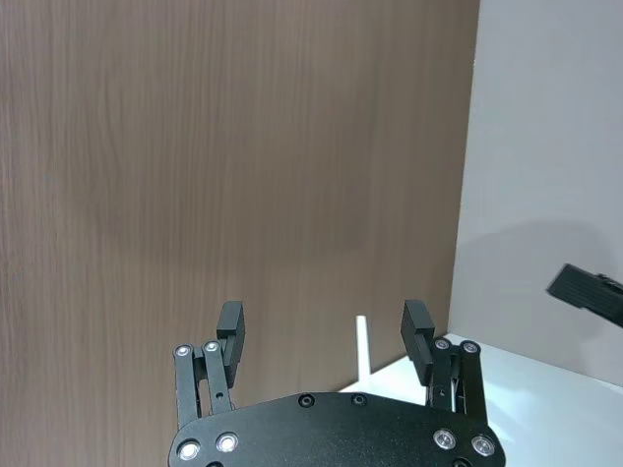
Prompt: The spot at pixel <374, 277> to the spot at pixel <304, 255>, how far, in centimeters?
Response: roughly 15.8cm

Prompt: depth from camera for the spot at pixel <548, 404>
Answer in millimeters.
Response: Maybe 539mm.

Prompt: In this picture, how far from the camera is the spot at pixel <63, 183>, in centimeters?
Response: Looks like 27.2cm.

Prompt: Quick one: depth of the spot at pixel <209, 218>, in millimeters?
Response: Close to 364mm.

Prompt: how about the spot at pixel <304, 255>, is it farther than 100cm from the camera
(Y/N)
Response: N

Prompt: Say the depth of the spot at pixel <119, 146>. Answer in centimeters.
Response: 29.6cm.

